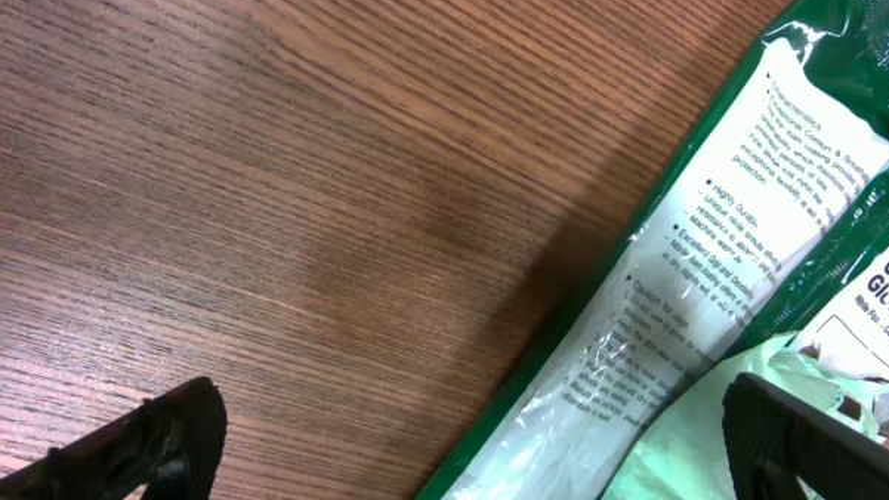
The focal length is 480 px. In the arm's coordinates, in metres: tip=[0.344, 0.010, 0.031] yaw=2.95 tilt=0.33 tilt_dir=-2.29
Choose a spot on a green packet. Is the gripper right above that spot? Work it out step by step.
Green packet: pixel (787, 150)
Where the gripper would land: (446, 327)
Error right in the image: about 0.104 m
Error up in the image: about 0.053 m
Image right, in the arm's axes = (cos(yaw), sin(yaw)) = (cos(2.95), sin(2.95)) = (-0.982, 0.190)
Image up, in the arm's axes = (-sin(yaw), cos(yaw)) = (-0.190, -0.982)
Move = error right * image right + error up * image up = 0.104 * (-0.982, 0.190) + 0.053 * (-0.190, -0.982) = (-0.112, -0.032) m
Goal = tip + move = (0.344, 0.010) + (-0.112, -0.032) = (0.232, -0.022) m
Length of the move = sqrt((-0.112)^2 + (-0.032)^2) = 0.116 m
Lined up (within 0.02 m)? 0.116 >= 0.02, so no
